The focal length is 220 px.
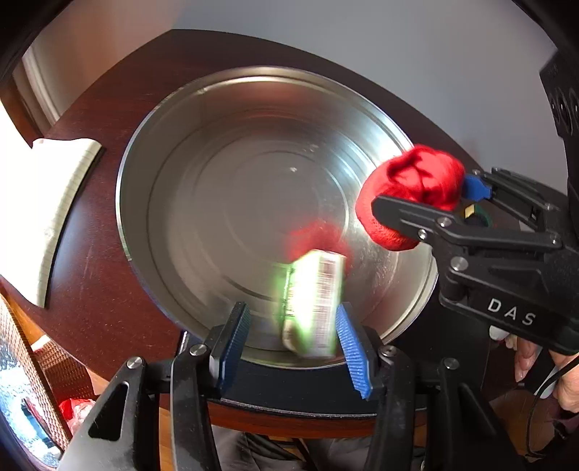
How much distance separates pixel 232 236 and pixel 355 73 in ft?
1.304

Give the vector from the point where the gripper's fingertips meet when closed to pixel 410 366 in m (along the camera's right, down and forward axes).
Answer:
(0.046, 0.010, -0.064)

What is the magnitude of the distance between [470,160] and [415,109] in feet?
0.789

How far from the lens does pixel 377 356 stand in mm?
77

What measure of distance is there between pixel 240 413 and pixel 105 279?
180mm

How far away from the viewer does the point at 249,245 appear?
0.652 ft

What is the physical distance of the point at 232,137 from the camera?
20.8 cm

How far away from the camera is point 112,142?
19.4 cm

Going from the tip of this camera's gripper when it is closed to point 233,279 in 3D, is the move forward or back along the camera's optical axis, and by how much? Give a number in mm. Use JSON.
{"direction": "forward", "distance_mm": 56}

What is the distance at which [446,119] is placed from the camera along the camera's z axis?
0.346 m

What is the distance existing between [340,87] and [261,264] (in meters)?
0.199

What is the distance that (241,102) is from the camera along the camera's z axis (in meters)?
0.197

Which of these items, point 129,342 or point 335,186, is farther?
point 335,186

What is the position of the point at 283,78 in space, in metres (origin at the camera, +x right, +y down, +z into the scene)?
(-0.007, -0.176, 0.185)

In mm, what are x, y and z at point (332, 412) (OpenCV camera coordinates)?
(44, 175, 184)

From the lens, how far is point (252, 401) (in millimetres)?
168

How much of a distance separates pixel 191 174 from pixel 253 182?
0.063 m

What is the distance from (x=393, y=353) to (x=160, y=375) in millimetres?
93

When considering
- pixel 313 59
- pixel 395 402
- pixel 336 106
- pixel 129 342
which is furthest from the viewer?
pixel 313 59

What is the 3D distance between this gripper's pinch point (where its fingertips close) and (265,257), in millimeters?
77

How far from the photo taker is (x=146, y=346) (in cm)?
15.4

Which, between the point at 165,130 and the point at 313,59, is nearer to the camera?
the point at 165,130

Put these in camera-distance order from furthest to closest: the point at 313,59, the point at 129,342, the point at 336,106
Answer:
the point at 313,59, the point at 336,106, the point at 129,342

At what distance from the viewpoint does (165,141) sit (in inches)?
6.77

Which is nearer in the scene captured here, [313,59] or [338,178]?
[338,178]

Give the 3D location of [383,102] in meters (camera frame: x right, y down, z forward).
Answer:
(0.187, -0.289, 0.349)

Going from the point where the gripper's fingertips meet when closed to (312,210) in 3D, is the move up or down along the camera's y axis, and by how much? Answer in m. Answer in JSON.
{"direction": "up", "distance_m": 0.071}
